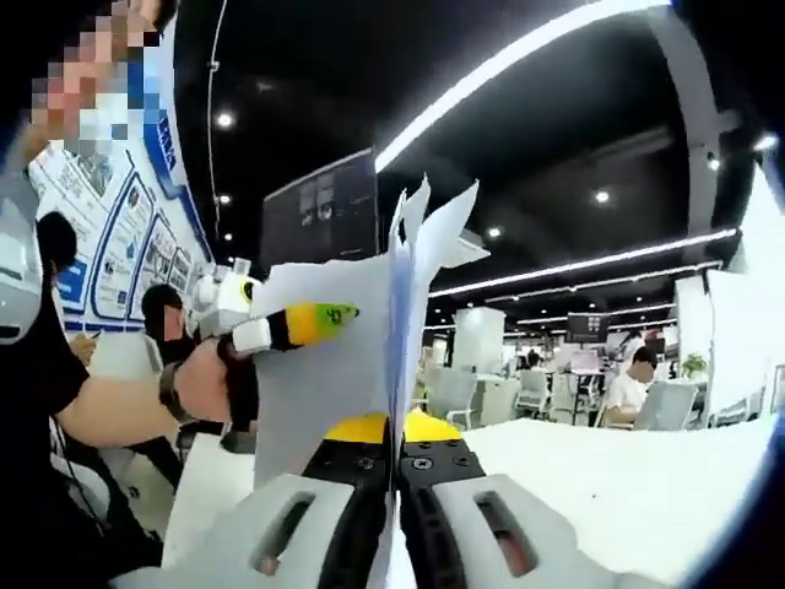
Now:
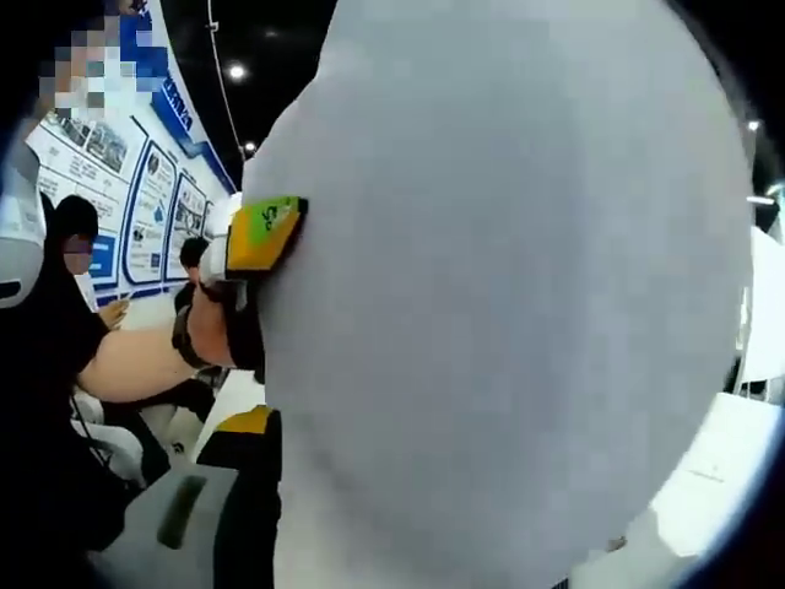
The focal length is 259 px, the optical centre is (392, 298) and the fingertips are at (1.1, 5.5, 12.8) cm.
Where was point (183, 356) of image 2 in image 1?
[171, 412]
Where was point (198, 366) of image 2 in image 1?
[183, 422]
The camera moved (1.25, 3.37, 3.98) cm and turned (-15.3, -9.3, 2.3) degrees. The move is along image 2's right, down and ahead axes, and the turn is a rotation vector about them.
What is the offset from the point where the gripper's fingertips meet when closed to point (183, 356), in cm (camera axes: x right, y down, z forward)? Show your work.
Match in image 1: (171, 412)
Lens distortion: too large to triangulate
Depth ≈ 18.7 cm
Right of the camera ≈ -20.5 cm
Down from the camera ≈ 5.7 cm
From the fingertips = (right, down, depth) − fingertips = (-20.5, 5.7, 18.7) − (1.1, 5.5, 12.8) = (-21.6, 0.2, 5.9) cm
Would the fingertips close on that exact spot? no
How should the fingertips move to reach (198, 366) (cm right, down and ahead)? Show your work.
Match in image 1: (183, 422)
Lens distortion: too large to triangulate
Depth ≈ 19.8 cm
Right of the camera ≈ -19.4 cm
Down from the camera ≈ 6.8 cm
From the fingertips = (right, down, depth) − fingertips = (-19.4, 6.8, 19.8) − (1.1, 5.5, 12.8) = (-20.5, 1.3, 7.0) cm
Would the fingertips close on that exact spot? no
